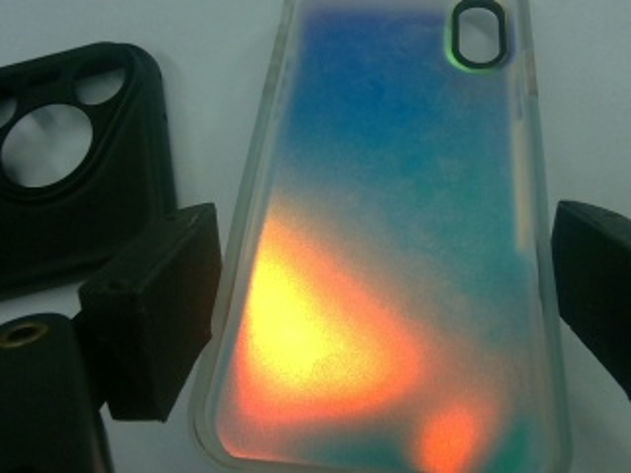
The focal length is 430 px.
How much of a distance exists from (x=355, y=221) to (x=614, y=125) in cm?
8.9

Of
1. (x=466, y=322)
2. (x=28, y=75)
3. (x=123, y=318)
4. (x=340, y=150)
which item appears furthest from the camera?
(x=28, y=75)

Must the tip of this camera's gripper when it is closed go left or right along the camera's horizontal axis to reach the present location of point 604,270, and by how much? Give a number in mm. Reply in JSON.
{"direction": "right", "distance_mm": 36}

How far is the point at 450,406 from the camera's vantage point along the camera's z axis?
88mm

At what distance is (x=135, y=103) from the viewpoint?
14.1 centimetres

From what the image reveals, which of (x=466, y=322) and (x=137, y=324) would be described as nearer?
(x=137, y=324)

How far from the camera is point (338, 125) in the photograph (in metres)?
0.125

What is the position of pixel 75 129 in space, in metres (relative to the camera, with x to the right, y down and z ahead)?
(-0.080, -0.036, 0.152)

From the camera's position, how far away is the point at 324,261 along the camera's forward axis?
10.5 centimetres

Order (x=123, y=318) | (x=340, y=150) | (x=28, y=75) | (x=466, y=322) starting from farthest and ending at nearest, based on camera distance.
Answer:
(x=28, y=75), (x=340, y=150), (x=466, y=322), (x=123, y=318)

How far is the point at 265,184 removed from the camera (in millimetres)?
121

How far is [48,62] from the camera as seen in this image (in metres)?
0.149

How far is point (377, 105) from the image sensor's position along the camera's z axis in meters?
0.126

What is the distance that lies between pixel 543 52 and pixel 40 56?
17.8 cm

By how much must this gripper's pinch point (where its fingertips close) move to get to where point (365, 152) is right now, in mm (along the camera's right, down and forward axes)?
(-5, -32, 7)

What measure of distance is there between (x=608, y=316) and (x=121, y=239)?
0.122 metres

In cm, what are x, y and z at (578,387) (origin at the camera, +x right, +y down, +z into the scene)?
(6.7, 3.8, 10.3)

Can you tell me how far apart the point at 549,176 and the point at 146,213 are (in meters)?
0.116

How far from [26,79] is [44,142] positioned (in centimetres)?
2.1

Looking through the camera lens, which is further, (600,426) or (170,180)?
(170,180)

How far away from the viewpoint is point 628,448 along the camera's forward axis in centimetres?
9.7

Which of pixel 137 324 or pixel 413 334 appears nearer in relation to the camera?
pixel 137 324

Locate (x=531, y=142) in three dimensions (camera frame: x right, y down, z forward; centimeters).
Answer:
(6.0, -2.6, 11.4)

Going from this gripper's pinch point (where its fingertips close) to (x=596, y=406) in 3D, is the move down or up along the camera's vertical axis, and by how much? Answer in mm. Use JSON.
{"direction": "down", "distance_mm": 34}

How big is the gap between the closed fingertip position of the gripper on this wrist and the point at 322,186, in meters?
0.028

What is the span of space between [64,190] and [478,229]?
0.389ft

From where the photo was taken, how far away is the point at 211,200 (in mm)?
135
